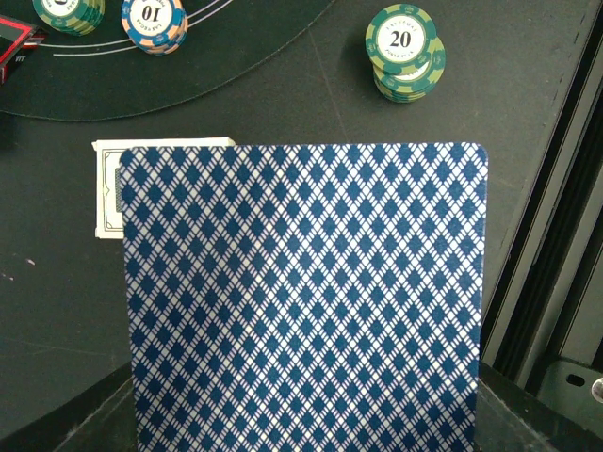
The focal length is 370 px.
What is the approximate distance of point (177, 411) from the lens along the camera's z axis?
0.066 metres

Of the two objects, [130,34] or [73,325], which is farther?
[73,325]

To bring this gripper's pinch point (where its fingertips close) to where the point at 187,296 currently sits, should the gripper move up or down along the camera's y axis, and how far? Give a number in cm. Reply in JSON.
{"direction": "up", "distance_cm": 2.2}

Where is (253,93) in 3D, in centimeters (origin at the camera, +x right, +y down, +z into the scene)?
(-3.2, -9.0, 24.5)

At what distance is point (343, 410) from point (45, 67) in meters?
0.306

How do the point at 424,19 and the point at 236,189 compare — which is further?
the point at 424,19

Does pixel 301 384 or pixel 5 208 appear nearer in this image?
pixel 301 384

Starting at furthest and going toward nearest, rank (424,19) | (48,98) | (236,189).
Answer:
(48,98), (424,19), (236,189)

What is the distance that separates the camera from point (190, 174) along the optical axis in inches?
2.43

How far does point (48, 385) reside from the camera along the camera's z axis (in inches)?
10.74

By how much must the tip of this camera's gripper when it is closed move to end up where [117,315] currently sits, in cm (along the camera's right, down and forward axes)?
(-13.3, 2.9, 16.8)

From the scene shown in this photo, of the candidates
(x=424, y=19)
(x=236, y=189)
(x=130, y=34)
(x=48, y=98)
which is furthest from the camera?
(x=48, y=98)

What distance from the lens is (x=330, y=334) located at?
0.064 m

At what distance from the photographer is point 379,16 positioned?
0.210 m

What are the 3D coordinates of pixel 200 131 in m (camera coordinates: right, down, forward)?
(-0.069, -0.066, 0.250)

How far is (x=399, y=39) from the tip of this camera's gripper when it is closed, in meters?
0.188

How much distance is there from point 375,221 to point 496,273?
0.695ft

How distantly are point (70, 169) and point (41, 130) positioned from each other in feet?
0.115

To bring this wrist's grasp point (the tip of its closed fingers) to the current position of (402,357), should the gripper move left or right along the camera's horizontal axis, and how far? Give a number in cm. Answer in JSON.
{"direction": "right", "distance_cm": 1.7}

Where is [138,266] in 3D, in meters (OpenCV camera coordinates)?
(-0.028, 0.006, 0.063)

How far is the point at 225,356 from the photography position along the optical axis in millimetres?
64

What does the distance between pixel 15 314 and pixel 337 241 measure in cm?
30.9

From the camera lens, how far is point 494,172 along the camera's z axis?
23.4 cm

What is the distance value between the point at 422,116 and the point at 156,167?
211mm

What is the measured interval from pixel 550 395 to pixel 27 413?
0.368 meters

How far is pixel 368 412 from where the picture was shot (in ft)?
0.213

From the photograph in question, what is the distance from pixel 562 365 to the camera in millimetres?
230
